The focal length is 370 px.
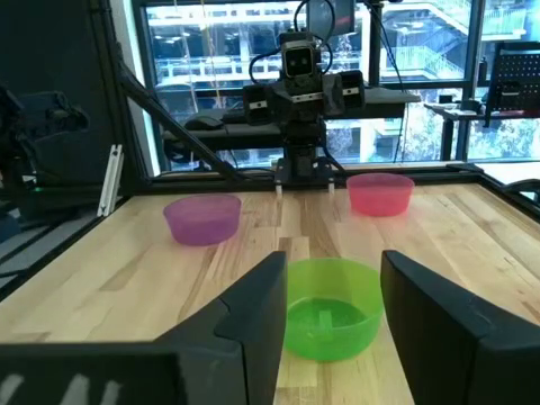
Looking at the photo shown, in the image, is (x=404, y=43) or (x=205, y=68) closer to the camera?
(x=404, y=43)

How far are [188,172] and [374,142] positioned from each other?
2646mm

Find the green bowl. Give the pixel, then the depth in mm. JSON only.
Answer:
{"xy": [326, 304], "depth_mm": 387}

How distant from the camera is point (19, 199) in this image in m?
0.83

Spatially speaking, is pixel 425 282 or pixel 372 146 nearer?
pixel 425 282

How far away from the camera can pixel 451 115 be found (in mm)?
2374

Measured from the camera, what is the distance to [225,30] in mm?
3496

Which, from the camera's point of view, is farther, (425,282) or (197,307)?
(197,307)

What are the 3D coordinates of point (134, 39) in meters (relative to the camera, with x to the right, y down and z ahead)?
(-1.286, -1.555, 3.593)

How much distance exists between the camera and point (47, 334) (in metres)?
0.38

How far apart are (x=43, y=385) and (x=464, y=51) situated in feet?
13.13

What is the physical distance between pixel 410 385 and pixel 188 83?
387.9 centimetres

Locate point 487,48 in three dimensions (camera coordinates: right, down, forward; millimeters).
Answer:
(2049, -1449, 3227)

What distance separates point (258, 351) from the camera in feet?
0.22

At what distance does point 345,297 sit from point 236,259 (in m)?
0.17

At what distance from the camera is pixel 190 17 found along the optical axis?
3.52 m

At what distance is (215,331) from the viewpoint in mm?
62

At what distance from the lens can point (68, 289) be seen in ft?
1.52
